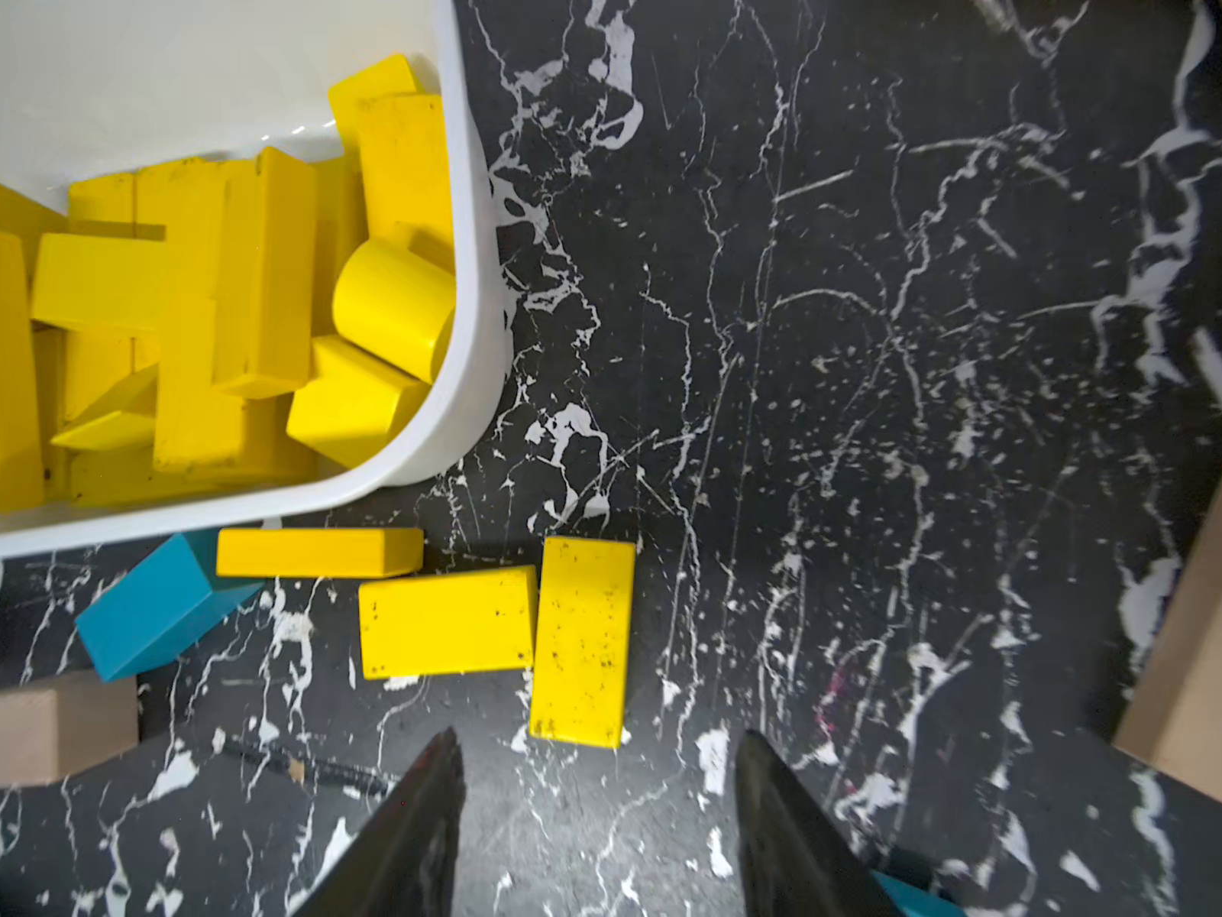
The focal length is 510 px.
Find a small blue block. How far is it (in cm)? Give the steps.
Pixel: (170, 600)
Edge pixels: (93, 664), (215, 563)
Apparent size = sqrt((215 - 93)**2 + (664 - 563)**2) = 158 px
Real size ~ 5.3 cm
Depth = focal length * real size / apparent size = 510 * 5.3 / 158 = 17.1 cm
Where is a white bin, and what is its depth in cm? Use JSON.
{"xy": [37, 93], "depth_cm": 16.3}
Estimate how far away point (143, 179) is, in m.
0.185
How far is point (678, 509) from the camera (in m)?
0.181
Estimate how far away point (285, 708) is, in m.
0.192
